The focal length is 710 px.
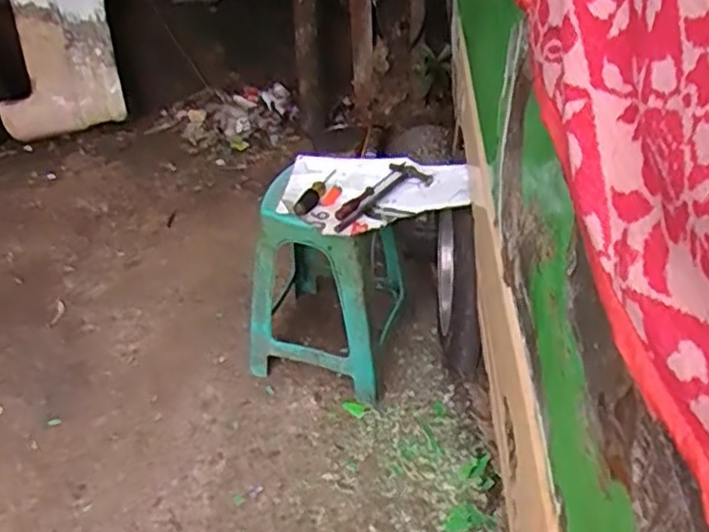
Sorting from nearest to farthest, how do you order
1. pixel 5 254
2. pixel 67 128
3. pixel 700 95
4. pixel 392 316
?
pixel 700 95 < pixel 392 316 < pixel 5 254 < pixel 67 128

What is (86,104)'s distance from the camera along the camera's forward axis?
8.198 ft

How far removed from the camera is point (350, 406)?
5.296 ft

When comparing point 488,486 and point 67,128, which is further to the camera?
point 67,128

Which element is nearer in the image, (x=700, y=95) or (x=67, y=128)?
(x=700, y=95)

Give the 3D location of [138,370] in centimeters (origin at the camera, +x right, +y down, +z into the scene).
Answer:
(-52.5, 25.5, 172.0)

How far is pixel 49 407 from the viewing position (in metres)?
1.622

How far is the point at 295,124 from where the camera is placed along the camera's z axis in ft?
8.344

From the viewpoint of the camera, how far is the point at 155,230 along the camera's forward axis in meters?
2.170

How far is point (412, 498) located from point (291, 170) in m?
0.725

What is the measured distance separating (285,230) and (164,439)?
54.2 cm

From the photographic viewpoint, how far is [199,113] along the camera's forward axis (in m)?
2.534

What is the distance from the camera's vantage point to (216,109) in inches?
99.63

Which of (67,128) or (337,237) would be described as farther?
(67,128)

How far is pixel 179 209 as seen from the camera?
7.136 ft

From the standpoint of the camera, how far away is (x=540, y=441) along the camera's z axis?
80.9 cm

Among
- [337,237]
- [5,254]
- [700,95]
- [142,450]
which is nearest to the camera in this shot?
[700,95]

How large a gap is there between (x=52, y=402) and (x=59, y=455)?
0.444 ft

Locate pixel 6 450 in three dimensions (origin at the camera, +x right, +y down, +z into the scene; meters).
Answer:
(-0.769, 0.408, 1.563)

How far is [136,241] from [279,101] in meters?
0.725

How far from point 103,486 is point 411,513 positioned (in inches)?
25.25

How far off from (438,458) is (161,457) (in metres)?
0.594

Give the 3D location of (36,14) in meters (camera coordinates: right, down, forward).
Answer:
(-0.983, -0.778, 2.190)
